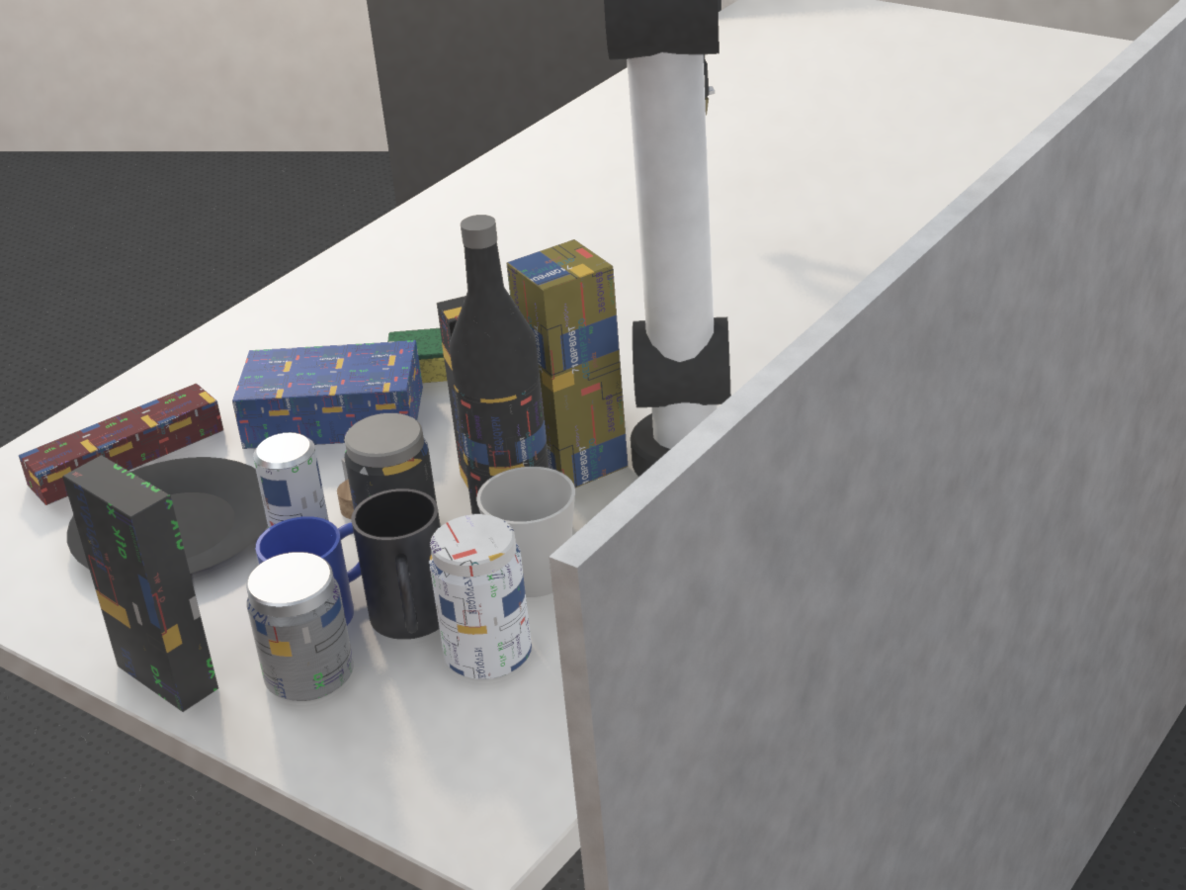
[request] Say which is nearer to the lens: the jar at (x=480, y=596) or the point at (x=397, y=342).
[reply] Between the jar at (x=480, y=596) and the point at (x=397, y=342), the one more in the foreground is the jar at (x=480, y=596).
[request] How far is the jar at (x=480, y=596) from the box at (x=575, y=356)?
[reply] The actual distance between the jar at (x=480, y=596) and the box at (x=575, y=356) is close to 0.29 m.
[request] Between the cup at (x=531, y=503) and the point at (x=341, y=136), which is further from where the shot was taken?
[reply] Of the point at (x=341, y=136) and the cup at (x=531, y=503), the one sitting further away is the point at (x=341, y=136).
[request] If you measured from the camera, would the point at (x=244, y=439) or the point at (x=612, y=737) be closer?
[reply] Out of the point at (x=244, y=439) and the point at (x=612, y=737), closest to the camera is the point at (x=612, y=737).
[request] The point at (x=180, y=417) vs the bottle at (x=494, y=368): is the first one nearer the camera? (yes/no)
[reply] No
